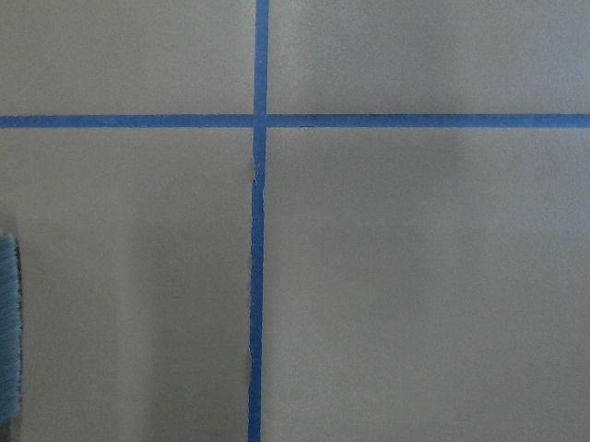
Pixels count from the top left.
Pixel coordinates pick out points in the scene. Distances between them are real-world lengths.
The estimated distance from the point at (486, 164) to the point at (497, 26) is 10.4 centimeters.
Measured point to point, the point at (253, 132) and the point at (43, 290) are 21.0 centimeters apart.
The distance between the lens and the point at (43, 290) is 34.1 centimeters.
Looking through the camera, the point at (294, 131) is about 32.8 centimeters away.
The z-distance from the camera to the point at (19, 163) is 34.3 centimeters.
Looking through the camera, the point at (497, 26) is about 31.8 centimeters away.
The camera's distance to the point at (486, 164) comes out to 31.8 centimeters.
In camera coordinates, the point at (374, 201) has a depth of 32.4 centimeters.
